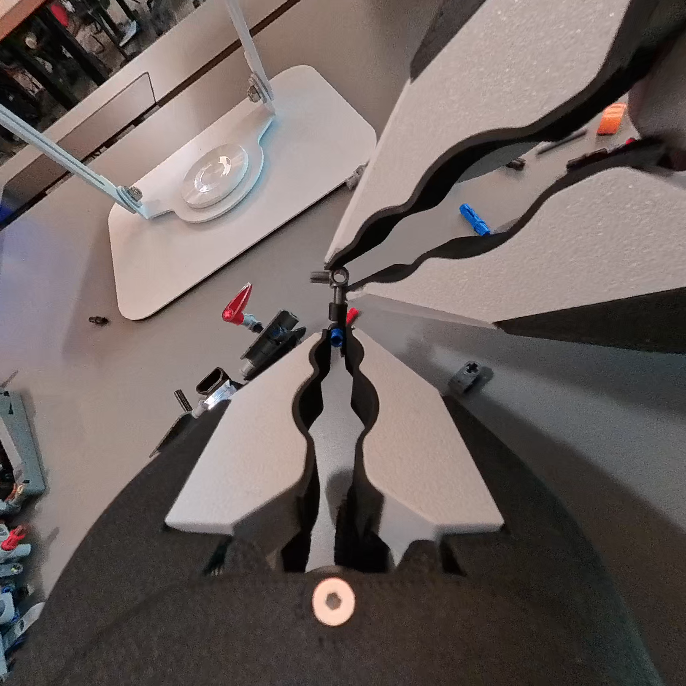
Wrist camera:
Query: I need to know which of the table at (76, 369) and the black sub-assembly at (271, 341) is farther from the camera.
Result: the table
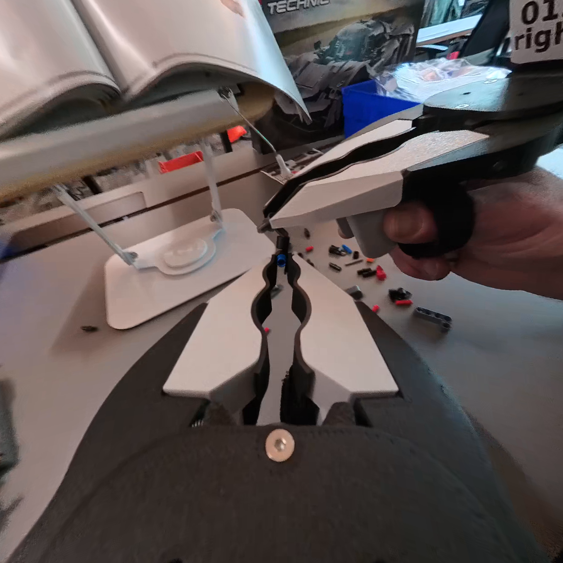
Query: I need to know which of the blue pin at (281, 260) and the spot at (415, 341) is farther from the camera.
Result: the spot at (415, 341)
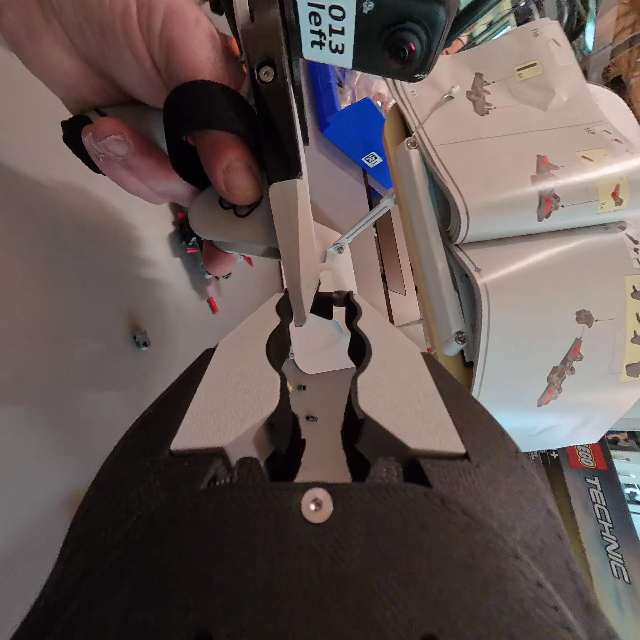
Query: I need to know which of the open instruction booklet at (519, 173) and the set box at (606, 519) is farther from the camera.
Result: the set box
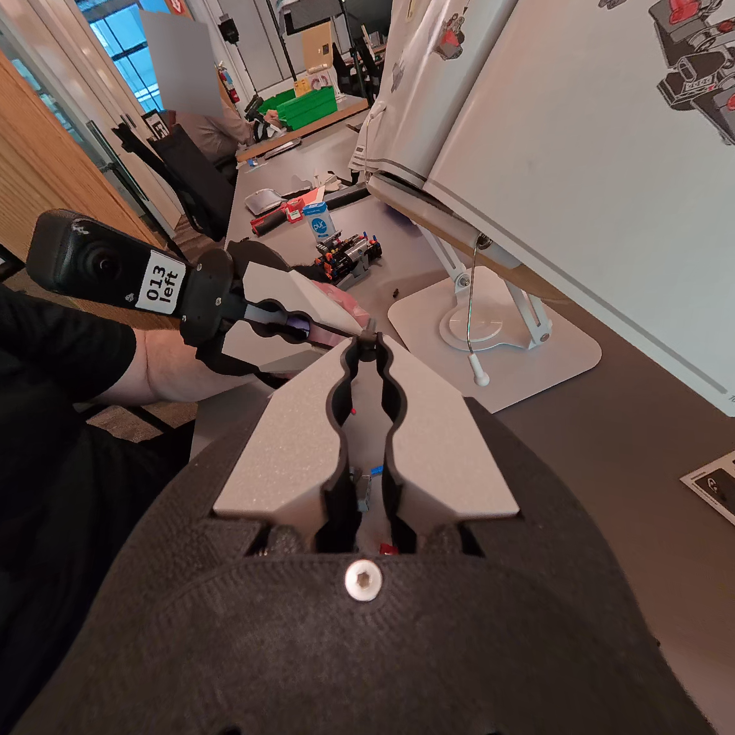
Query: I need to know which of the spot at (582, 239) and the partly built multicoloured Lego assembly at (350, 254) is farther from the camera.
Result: the partly built multicoloured Lego assembly at (350, 254)
